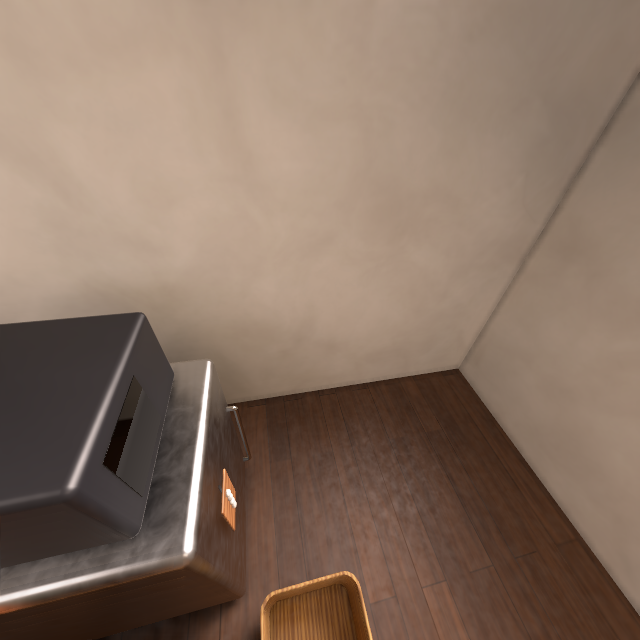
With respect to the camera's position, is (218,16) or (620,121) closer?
(218,16)

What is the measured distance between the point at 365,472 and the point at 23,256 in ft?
6.306

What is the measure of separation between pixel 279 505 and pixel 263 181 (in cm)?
161.4

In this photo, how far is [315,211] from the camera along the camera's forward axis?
1.166m

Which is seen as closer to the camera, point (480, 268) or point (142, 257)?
point (142, 257)

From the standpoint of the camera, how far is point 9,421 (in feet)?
1.706

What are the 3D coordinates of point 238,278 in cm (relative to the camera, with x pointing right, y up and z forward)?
(-38.7, 19.7, 130.0)

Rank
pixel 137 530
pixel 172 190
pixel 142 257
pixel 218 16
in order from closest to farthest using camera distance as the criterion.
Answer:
pixel 137 530
pixel 218 16
pixel 172 190
pixel 142 257

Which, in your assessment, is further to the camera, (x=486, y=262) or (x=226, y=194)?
(x=486, y=262)

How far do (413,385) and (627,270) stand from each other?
134.6 cm

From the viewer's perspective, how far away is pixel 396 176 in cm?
114.1

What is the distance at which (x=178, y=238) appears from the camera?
1.121m

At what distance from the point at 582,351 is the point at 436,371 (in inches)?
38.98

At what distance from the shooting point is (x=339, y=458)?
67.09 inches

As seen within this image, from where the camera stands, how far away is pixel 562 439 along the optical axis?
1511 millimetres

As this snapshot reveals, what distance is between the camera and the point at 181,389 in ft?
3.057

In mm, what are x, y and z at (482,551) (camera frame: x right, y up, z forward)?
(830, -1182, 1397)

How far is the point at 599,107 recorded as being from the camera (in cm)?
113.0

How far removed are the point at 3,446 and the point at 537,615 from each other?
2.045 metres

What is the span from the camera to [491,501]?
1568mm

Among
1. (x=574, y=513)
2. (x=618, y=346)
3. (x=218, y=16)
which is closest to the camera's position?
(x=218, y=16)

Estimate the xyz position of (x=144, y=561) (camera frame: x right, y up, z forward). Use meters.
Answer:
(-0.388, -0.534, 0.605)

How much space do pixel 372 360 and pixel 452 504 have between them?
0.938 m
